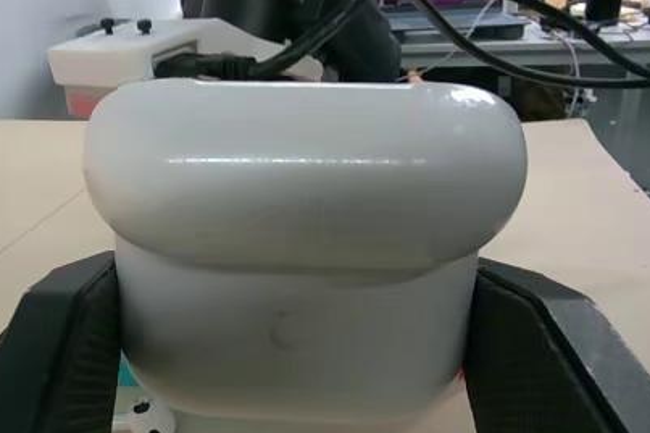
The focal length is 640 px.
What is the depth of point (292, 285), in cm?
8.2
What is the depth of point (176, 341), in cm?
8.8
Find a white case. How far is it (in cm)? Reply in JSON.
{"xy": [304, 256], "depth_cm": 7.8}
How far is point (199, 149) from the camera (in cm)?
7.7
